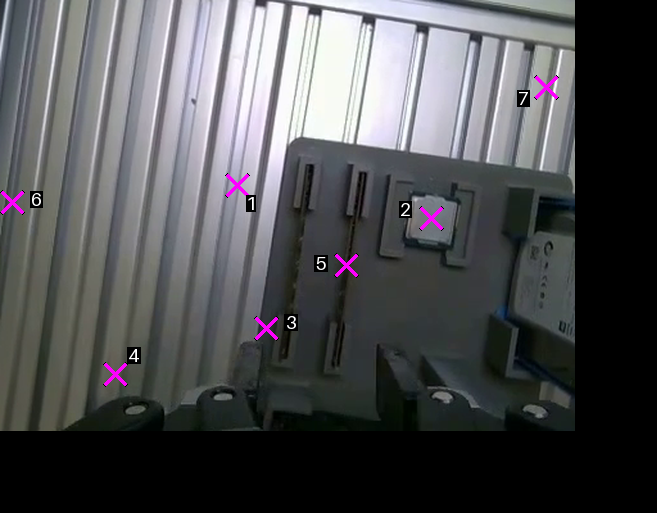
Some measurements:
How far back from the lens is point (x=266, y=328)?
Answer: 0.369 m
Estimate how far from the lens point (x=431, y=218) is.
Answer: 0.352 m
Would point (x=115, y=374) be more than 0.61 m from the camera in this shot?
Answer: no
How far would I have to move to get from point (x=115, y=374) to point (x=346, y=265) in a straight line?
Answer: 0.188 m
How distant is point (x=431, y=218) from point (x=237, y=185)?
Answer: 0.139 m
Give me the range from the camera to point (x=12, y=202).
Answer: 0.369 m
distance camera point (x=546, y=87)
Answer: 0.364 m
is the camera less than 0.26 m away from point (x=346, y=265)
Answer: no
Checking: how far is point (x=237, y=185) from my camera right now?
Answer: 0.368 m
